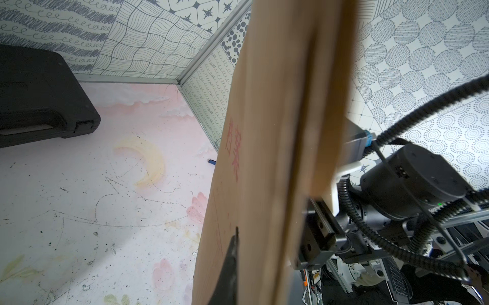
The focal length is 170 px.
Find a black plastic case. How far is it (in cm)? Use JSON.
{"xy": [39, 97], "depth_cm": 34.5}
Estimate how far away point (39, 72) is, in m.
0.364
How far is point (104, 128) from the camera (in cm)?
47.9
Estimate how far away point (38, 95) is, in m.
0.346
